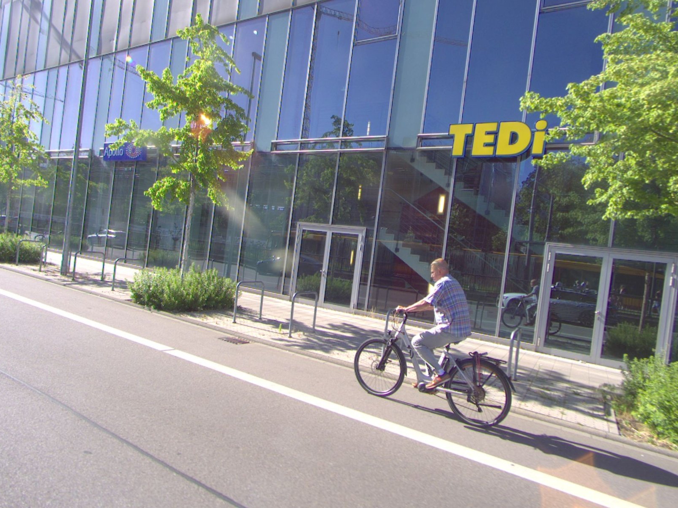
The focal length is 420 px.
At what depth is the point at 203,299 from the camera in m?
9.68

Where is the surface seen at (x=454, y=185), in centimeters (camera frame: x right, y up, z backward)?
(292, 167, -1070)

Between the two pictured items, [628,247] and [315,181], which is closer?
[628,247]

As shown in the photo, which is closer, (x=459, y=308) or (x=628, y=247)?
(x=459, y=308)

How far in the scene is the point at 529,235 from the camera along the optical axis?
32.0 ft

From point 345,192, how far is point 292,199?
2178 millimetres

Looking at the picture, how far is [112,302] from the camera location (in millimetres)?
9756

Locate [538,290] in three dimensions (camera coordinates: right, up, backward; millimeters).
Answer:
(4543, -803, -9568)

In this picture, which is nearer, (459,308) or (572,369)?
(459,308)

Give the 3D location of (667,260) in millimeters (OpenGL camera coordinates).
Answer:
(6558, -141, -8457)

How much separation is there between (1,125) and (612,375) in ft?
64.4

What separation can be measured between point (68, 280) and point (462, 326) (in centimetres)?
1192

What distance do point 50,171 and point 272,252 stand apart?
2353cm

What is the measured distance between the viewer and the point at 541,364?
826cm

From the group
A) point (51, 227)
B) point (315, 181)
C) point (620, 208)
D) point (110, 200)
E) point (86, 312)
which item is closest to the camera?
point (620, 208)

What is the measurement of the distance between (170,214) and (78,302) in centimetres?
1355

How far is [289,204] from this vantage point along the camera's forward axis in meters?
16.0

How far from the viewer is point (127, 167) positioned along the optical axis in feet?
58.0

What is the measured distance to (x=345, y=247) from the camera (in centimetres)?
3734

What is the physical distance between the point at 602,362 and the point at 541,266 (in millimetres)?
2270

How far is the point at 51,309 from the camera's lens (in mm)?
7842

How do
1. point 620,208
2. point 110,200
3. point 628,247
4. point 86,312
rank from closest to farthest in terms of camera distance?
point 620,208
point 86,312
point 628,247
point 110,200

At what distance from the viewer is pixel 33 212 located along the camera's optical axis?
861 inches
